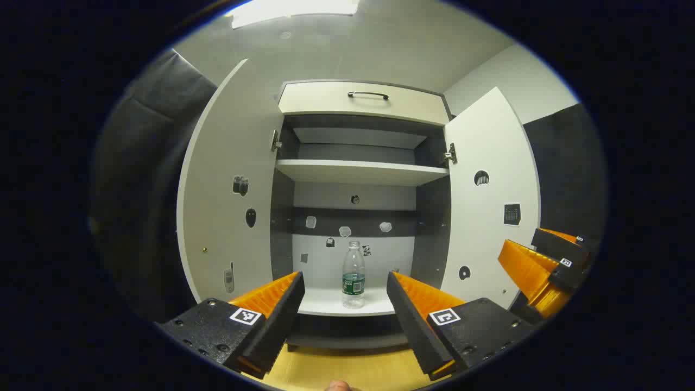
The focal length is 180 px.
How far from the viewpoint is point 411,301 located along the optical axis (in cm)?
8.9

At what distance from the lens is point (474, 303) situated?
0.199 feet

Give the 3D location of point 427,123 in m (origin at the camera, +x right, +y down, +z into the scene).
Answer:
(0.232, -0.249, 0.423)

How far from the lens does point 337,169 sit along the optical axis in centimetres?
45.6

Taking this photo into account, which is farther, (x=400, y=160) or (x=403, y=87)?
(x=400, y=160)

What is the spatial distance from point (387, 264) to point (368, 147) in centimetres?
52.5

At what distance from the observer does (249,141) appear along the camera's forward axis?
260 mm

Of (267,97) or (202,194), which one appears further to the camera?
(267,97)

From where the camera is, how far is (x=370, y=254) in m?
0.623

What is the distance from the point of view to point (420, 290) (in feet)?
0.337

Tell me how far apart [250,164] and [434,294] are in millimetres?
333

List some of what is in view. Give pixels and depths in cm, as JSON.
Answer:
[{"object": "upright bottle", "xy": [353, 276], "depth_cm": 38.2}]

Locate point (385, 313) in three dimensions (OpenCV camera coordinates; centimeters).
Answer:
(9.8, 34.1, 35.3)

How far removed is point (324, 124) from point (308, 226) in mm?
410

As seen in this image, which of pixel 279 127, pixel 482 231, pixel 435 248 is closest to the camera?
pixel 482 231

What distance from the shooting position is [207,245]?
15.8cm

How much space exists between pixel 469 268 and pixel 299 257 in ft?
1.870

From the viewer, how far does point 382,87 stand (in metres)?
0.420
